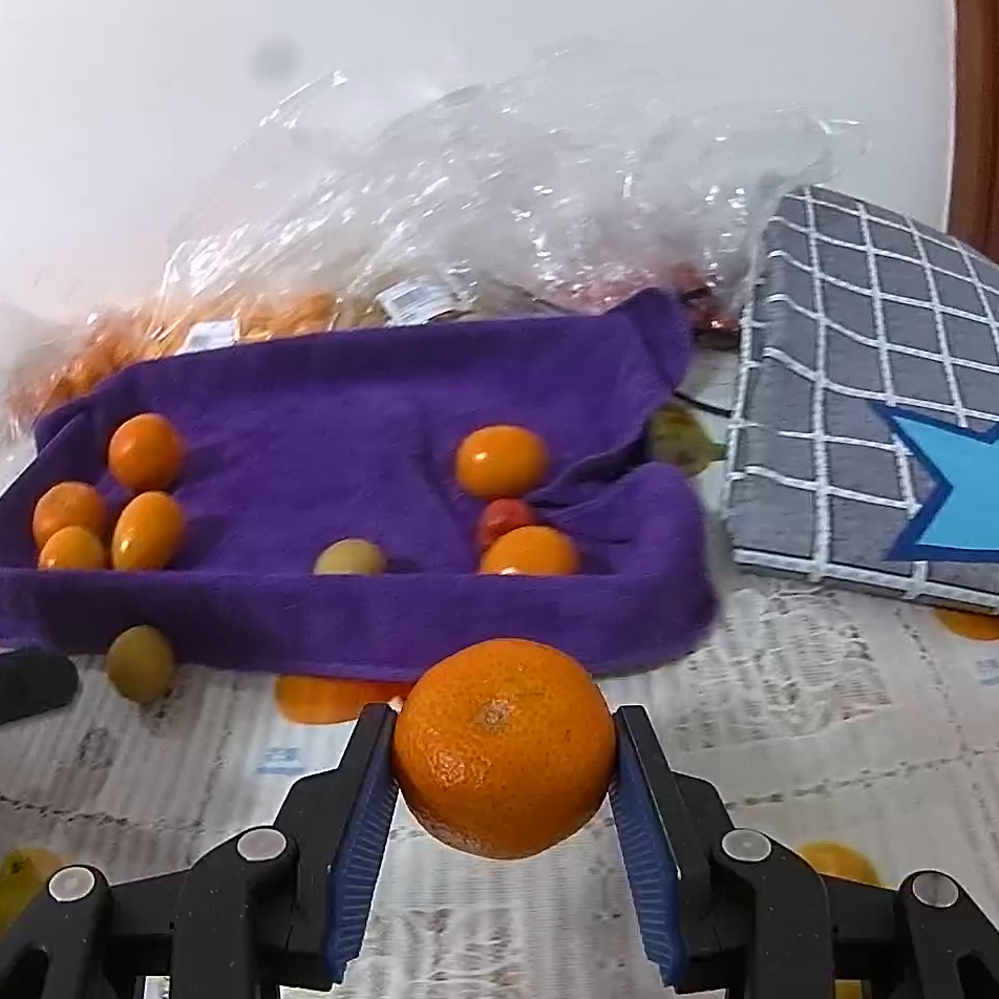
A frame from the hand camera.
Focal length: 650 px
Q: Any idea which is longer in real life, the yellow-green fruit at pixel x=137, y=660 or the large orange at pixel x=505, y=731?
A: large orange
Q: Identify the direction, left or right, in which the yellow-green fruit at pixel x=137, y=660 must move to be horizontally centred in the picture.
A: right
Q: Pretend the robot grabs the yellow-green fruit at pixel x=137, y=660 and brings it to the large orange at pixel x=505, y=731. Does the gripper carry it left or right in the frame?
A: right
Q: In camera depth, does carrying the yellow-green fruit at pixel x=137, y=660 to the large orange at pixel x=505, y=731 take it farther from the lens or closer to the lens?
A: closer
